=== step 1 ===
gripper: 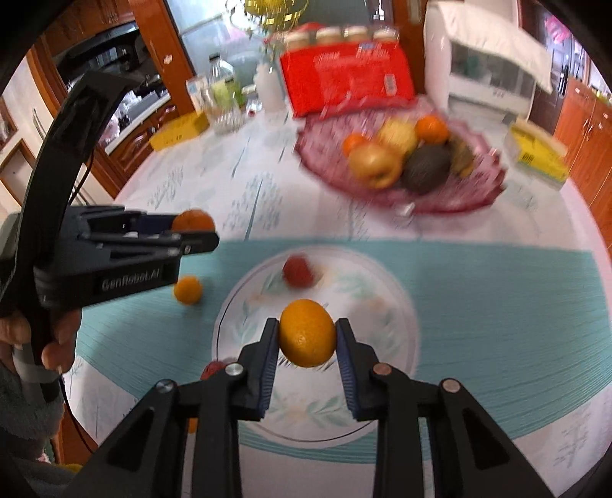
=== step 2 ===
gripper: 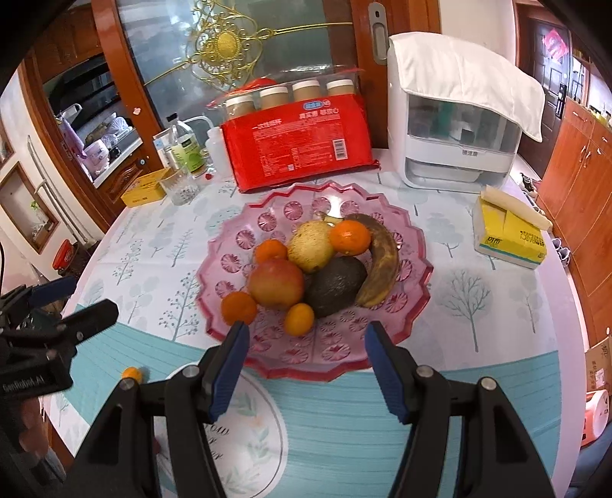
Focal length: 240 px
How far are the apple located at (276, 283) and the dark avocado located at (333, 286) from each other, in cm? 6.2
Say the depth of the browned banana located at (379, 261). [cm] 25.0
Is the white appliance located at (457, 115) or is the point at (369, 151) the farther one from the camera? point at (369, 151)
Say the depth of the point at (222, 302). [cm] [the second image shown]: 23.9
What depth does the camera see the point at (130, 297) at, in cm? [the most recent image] 35.9
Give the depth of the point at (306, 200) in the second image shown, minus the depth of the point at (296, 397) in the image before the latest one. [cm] 16.4
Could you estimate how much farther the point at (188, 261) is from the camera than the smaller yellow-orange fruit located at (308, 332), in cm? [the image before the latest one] 18.4
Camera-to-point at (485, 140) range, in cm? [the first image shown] 22.7
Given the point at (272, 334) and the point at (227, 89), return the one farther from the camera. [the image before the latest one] point at (227, 89)
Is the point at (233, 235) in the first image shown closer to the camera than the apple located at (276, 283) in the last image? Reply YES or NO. NO.
